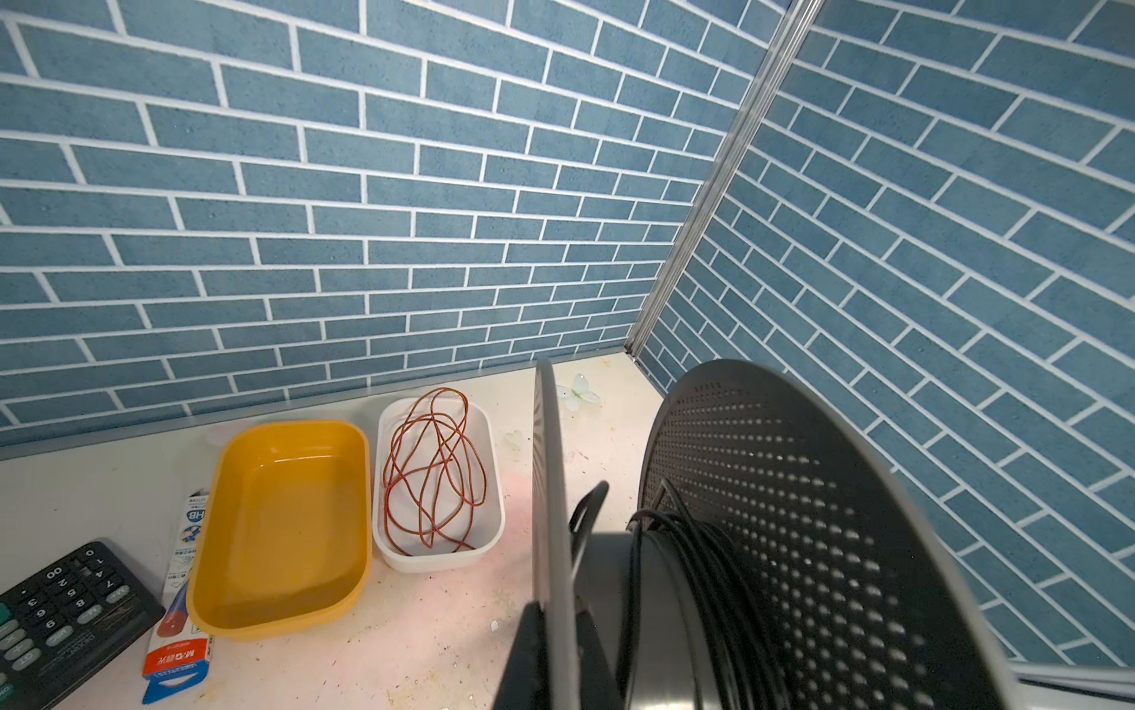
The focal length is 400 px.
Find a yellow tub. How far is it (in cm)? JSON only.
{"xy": [281, 570], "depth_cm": 47.6}
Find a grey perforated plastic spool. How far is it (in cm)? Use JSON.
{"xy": [884, 639], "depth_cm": 7.4}
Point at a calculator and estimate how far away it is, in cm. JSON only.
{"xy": [108, 604], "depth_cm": 39.6}
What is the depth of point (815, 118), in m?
0.646
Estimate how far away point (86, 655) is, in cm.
36.3
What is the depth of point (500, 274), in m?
0.700
